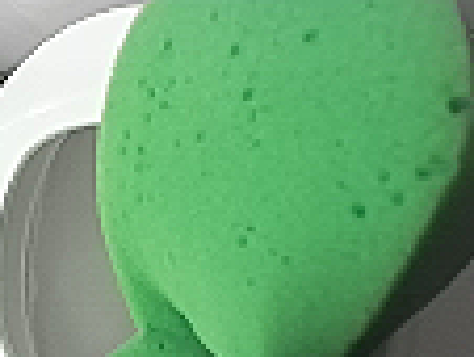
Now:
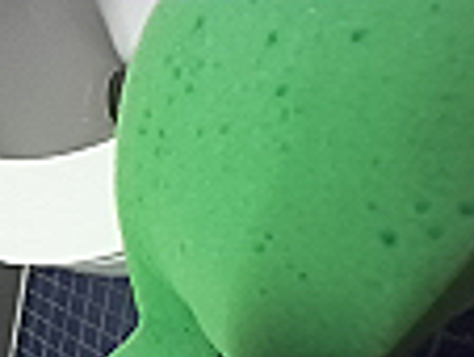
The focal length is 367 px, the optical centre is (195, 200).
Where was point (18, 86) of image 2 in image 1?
[76, 268]
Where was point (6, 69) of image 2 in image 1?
[64, 255]
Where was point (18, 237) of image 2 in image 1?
out of view
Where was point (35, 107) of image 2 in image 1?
[92, 284]
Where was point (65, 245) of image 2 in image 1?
out of view
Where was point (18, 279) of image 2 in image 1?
out of view
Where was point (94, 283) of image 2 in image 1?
out of view
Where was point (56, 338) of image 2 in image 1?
out of view
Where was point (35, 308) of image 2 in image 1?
out of view
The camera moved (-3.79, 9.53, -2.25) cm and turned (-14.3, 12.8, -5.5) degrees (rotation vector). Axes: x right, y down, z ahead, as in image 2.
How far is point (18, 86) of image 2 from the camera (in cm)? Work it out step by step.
In image 1: (76, 268)
Lens distortion: small
Without the rotation = (76, 268) rotated by (14.3, -12.8, 5.5) degrees = (-24, 161)
Disparity in y = 161 − 86 = 75 px
Pixels from centre = 161 − 200 = -39 px
Depth = (focal length × move down − pixels from centre × move ahead) / disparity = (367 × 9.53 − (-39) × (-2.25)) / 75 = (3497.51 − 87.75) / 75 = 3409.76 / 75 = 45.5 cm
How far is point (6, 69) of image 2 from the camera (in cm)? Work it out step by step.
In image 1: (64, 255)
Lens distortion: small
Without the rotation = (64, 255) rotated by (14.3, -12.8, 5.5) degrees = (-39, 145)
Disparity in y = 145 − 69 = 76 px
Pixels from centre = 145 − 200 = -55 px
Depth = (focal length × move down − pixels from centre × move ahead) / disparity = (367 × 9.53 − (-55) × (-2.25)) / 76 = (3497.51 − 123.75) / 76 = 3373.76 / 76 = 44.4 cm
